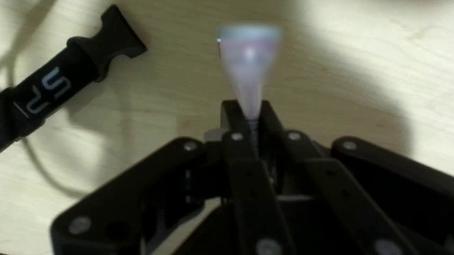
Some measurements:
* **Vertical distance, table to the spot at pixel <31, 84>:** 1.6 centimeters.
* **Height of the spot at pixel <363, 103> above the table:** 0.0 centimeters.
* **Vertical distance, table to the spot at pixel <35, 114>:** 1.6 centimeters.
